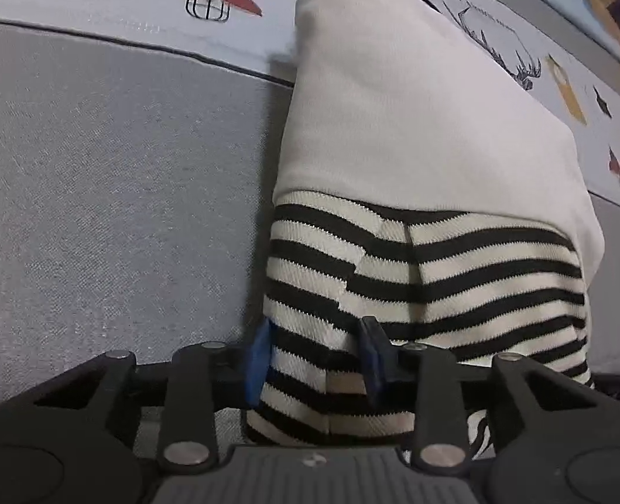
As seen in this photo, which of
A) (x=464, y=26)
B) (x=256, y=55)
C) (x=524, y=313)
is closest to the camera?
(x=524, y=313)

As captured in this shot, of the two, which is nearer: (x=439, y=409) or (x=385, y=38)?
(x=439, y=409)

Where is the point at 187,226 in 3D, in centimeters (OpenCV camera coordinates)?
(-6.1, -1.2, 21.0)

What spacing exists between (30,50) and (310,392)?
0.231 meters

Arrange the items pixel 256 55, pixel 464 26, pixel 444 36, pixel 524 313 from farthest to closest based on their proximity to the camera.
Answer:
pixel 464 26
pixel 256 55
pixel 444 36
pixel 524 313

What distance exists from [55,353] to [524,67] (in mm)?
582

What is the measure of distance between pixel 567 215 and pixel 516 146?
0.177 ft

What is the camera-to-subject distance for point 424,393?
0.082 meters

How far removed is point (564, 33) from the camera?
0.672m

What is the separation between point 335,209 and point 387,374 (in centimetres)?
8.6

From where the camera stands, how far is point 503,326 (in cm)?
17.4

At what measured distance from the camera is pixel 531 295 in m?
0.183

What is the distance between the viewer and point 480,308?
17.3 centimetres

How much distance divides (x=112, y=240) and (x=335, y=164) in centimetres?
10.8

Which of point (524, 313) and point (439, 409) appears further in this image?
point (524, 313)

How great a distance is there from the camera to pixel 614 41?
2.856ft

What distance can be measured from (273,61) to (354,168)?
13.9 cm

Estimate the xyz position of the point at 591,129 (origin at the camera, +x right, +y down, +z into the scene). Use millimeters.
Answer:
(427, -178, 542)

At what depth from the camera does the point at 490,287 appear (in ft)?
0.580

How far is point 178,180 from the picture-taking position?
21.5 centimetres

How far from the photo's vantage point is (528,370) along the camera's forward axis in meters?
0.087

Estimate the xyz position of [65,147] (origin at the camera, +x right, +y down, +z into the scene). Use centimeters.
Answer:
(-12.3, -5.0, 19.0)

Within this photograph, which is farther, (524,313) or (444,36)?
(444,36)
